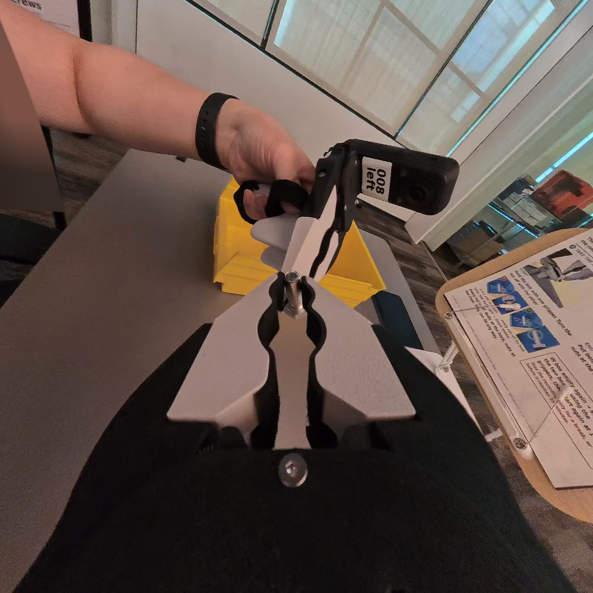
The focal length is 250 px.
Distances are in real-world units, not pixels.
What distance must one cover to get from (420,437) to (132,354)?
1.072 ft

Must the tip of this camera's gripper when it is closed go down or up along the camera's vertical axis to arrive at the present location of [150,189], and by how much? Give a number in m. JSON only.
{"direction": "up", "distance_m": 0.192}

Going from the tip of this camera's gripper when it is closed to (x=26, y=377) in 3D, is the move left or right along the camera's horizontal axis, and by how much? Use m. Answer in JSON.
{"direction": "left", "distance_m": 0.259}

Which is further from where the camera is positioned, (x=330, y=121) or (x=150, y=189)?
(x=330, y=121)

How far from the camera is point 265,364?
7.7 centimetres

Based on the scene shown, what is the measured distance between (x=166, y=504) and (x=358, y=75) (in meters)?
3.126

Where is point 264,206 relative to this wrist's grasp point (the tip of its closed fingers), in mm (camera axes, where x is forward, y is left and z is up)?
(80, 29, 69)

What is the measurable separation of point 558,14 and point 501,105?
64.6 cm

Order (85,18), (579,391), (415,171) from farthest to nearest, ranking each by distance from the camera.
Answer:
(85,18) > (579,391) > (415,171)

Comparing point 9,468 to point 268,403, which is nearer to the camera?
point 268,403

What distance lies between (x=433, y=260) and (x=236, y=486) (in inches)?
145.74

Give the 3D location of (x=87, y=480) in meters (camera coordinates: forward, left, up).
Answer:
(0.052, 0.044, -0.039)

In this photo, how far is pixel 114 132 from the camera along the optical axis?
11.59 inches

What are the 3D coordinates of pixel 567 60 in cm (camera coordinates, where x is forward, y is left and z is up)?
(225.3, -245.1, 213.2)

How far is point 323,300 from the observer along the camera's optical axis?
0.107 m

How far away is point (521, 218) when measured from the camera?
282.4 centimetres

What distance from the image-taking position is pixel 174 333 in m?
0.333

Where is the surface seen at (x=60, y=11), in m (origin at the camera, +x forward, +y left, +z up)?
(0.522, 0.494, 0.597)

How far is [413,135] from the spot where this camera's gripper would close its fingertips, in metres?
3.384

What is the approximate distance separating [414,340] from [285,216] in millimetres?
511

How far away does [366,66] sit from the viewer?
2.258 metres

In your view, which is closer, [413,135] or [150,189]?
[150,189]

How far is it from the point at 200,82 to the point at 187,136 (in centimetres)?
262.8

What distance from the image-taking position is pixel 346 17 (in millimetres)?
2014

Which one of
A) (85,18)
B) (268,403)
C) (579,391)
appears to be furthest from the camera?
(85,18)

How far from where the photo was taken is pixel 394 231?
3.223 meters

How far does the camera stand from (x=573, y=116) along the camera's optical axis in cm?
238.4
